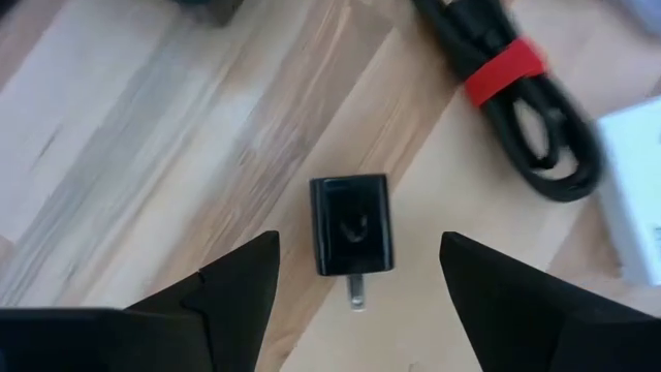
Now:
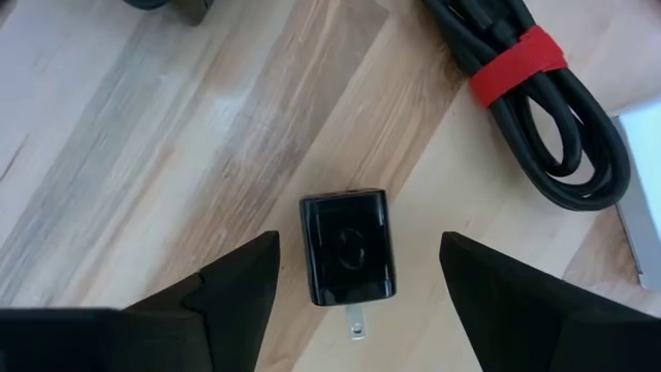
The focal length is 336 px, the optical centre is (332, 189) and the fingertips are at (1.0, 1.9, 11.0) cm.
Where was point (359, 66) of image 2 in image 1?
[365, 70]
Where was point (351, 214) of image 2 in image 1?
[356, 192]
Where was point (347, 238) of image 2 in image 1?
[352, 214]
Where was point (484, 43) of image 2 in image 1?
[477, 50]
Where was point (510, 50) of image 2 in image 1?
[499, 56]
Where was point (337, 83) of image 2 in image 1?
[345, 83]
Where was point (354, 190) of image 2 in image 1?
[359, 174]
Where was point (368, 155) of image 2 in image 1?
[371, 148]
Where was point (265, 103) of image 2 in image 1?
[280, 99]
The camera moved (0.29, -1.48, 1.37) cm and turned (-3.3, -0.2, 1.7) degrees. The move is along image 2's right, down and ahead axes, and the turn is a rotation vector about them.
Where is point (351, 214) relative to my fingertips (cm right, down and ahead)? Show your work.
Same point in image 1: (356, 192)
Lens distortion: small
Without the rotation = (356, 192) rotated by (3.3, 0.2, -1.7) degrees = (357, 172)
Shift in y = 172 − 214 = -42 px
Pixels from centre = 172 − 189 = -17 px
Depth = (focal length × move down − pixels from centre × move ahead) / shift = (336 × (-1.48) − (-17) × 1.37) / (-42) = (-497.28 − (-23.29)) / (-42) = -473.99 / (-42) = 11.3 cm
Right of the camera = (x − centre x) × depth / focal length = (351 − 332) × 11.3 / 336 = 0.6 cm
Down from the camera = (y − centre y) × depth / focal length = (214 − 189) × 11.3 / 336 = 0.8 cm
Offset = (right, down, depth) − fingertips = (0.6, 0.8, 11.3) − (1.0, 1.9, 11.0) = (-0.4, -1.1, 0.3) cm
Between the fingers? maybe
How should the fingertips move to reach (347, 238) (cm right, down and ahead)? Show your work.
Same point in image 1: (352, 214)
Lens distortion: small
Without the rotation = (352, 214) rotated by (3.3, 0.2, -1.7) degrees = (354, 194)
Shift in y = 194 − 238 = -44 px
Pixels from centre = 194 − 189 = 5 px
Depth = (focal length × move down − pixels from centre × move ahead) / shift = (336 × (-1.48) − 5 × 1.37) / (-44) = (-497.28 − 6.85) / (-44) = -504.13 / (-44) = 11.5 cm
Right of the camera = (x − centre x) × depth / focal length = (347 − 332) × 11.5 / 336 = 0.5 cm
Down from the camera = (y − centre y) × depth / focal length = (238 − 189) × 11.5 / 336 = 1.7 cm
Offset = (right, down, depth) − fingertips = (0.5, 1.7, 11.5) − (1.0, 1.9, 11.0) = (-0.5, -0.2, 0.5) cm
Between the fingers? maybe
